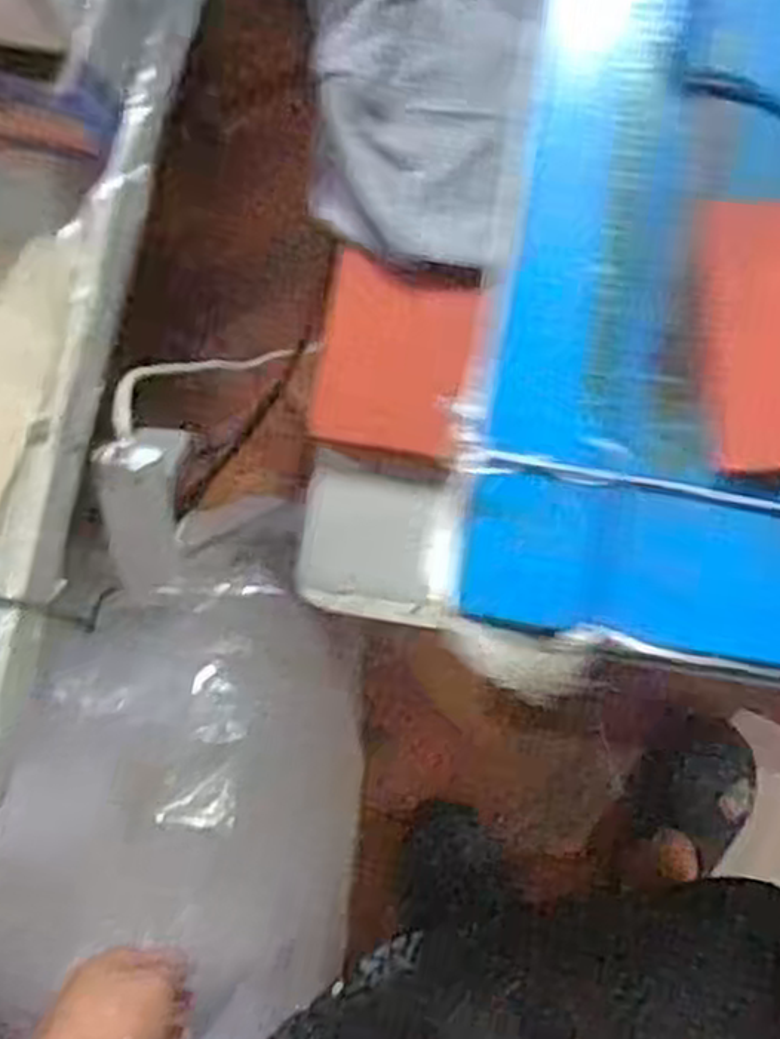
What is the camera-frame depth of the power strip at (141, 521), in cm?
75.9
